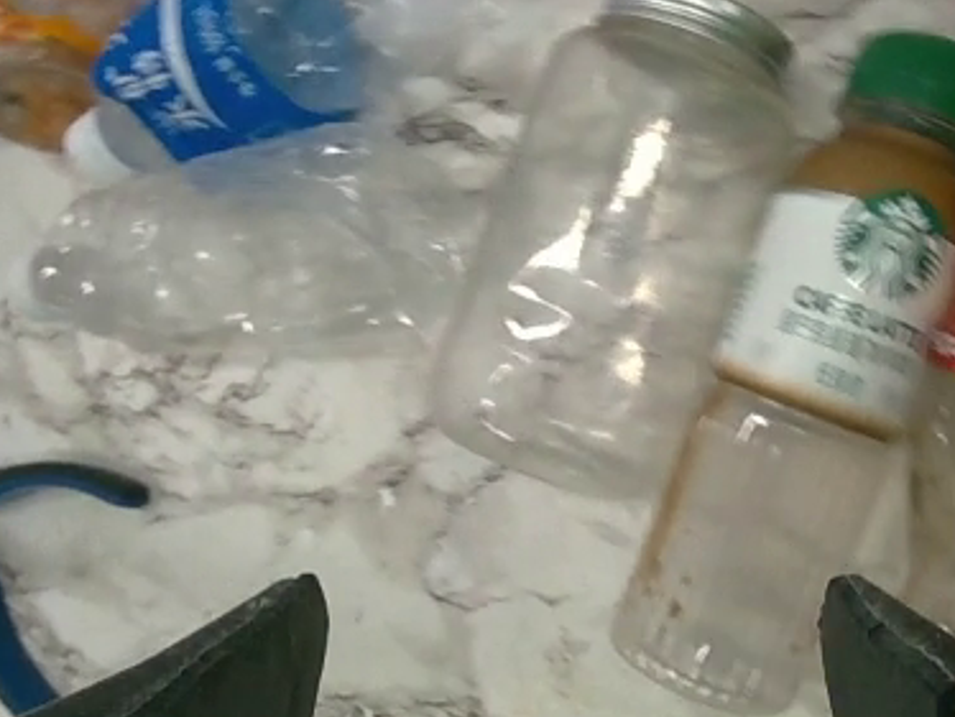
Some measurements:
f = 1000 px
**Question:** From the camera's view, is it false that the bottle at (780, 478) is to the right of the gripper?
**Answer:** no

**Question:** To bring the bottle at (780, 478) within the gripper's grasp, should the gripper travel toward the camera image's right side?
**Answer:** yes

